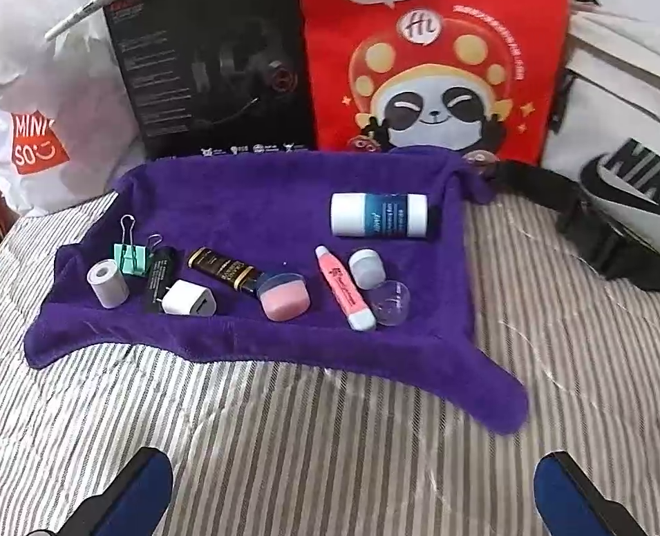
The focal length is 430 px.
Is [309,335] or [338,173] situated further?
[338,173]

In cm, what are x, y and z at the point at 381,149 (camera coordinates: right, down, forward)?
(5.0, -11.8, 40.8)

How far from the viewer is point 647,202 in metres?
0.293

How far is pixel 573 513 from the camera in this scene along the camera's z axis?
0.240 feet

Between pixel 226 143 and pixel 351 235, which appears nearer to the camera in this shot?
pixel 351 235

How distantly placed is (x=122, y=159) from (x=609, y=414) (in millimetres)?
552

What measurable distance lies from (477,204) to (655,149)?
0.582ft

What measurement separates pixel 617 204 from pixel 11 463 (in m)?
0.562

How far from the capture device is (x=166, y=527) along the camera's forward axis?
205 mm

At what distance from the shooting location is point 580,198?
0.317 meters

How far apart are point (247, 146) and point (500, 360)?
342mm

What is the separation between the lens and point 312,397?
0.260 meters

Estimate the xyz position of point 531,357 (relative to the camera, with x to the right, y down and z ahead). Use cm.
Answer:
(13.8, 5.8, 26.2)

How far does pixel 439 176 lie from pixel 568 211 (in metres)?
0.119

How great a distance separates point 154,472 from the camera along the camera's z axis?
93mm

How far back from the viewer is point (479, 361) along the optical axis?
229 millimetres

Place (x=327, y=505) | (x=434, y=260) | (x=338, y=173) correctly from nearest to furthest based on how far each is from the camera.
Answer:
(x=327, y=505), (x=434, y=260), (x=338, y=173)

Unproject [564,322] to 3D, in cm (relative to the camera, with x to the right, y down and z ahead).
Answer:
(17.4, 3.6, 28.0)

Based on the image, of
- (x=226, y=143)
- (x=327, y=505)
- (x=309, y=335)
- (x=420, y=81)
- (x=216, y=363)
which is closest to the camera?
(x=327, y=505)

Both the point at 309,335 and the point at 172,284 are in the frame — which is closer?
the point at 309,335

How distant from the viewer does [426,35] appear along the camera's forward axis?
325 mm

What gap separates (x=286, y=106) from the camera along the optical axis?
16.29 inches

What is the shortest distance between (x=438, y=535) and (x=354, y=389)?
0.346ft
